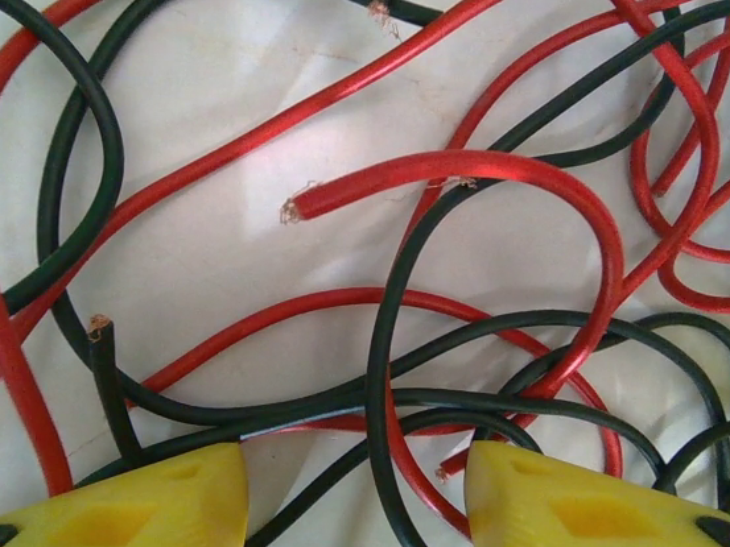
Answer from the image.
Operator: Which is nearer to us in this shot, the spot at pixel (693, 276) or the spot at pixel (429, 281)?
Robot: the spot at pixel (429, 281)
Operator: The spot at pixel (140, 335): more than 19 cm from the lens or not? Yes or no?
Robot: no
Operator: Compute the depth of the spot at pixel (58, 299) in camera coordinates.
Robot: 8.4 cm
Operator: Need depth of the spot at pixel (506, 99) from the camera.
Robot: 11.3 cm
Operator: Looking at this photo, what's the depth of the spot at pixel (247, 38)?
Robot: 9.7 cm
